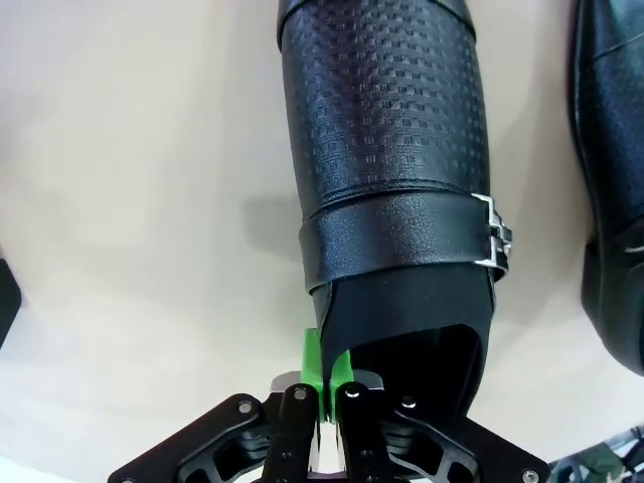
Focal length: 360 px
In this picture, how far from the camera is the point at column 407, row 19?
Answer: 10.5 centimetres
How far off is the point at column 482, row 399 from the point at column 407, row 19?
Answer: 29.1 centimetres
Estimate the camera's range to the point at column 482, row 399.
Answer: 27.5 centimetres
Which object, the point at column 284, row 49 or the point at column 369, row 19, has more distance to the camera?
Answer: the point at column 284, row 49
